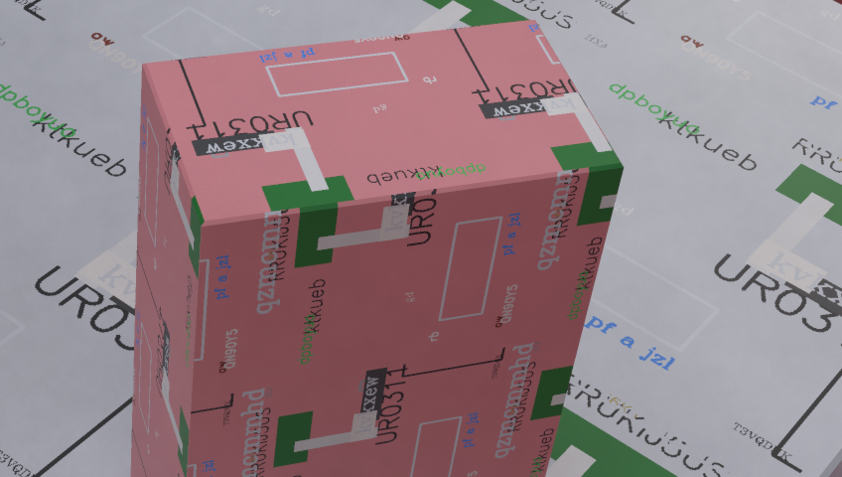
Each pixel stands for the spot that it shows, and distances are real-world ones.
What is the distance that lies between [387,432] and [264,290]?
6.8 cm

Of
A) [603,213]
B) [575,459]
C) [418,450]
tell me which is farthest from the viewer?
[575,459]

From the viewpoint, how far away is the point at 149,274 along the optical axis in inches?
18.91

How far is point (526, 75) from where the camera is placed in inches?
18.30

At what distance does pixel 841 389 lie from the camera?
25.28 inches

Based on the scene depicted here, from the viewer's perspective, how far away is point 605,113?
0.734m

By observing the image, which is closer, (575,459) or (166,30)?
(575,459)

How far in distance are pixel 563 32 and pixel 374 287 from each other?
344mm

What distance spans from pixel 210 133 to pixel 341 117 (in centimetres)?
3.1

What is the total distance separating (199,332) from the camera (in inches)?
17.18

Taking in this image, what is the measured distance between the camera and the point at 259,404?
46.1cm

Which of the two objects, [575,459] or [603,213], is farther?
[575,459]

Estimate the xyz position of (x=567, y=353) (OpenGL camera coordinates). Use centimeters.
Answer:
(3.7, -2.9, -48.6)

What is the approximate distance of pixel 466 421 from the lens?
0.492 m

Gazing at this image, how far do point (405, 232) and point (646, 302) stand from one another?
241 millimetres

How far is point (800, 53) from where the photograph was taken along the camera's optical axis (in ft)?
2.553

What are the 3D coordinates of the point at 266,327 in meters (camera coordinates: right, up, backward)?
(-0.035, -0.020, -0.443)

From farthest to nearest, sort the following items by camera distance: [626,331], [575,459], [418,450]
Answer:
[626,331] → [575,459] → [418,450]

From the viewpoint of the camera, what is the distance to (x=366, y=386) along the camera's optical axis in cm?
46.9

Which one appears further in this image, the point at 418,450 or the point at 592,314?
the point at 592,314

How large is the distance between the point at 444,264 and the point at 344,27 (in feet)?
1.052

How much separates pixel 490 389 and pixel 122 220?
215mm

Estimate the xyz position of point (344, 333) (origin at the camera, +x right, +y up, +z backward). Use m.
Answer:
(-0.018, -0.022, -0.453)
